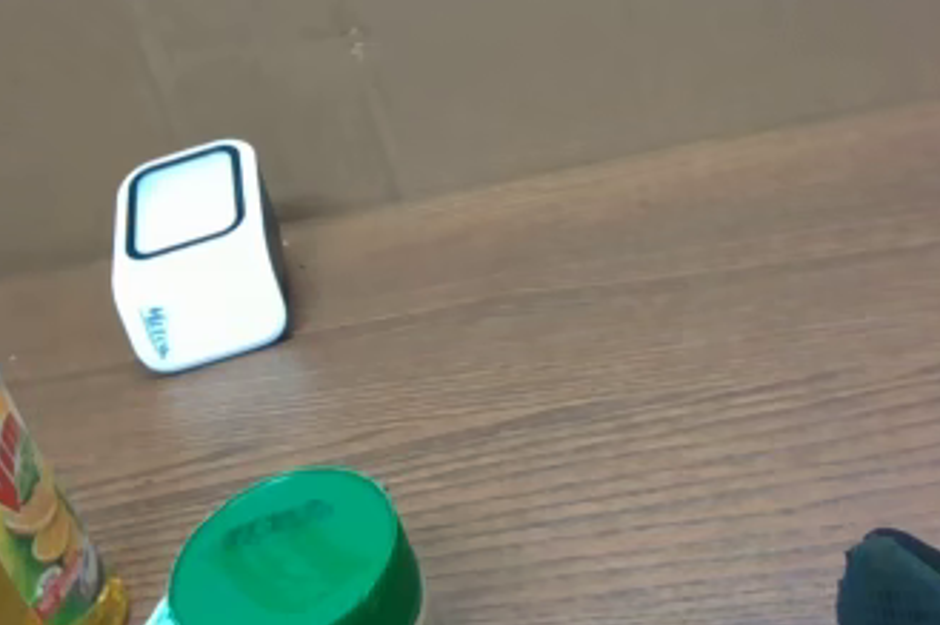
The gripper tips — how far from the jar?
15.6 centimeters
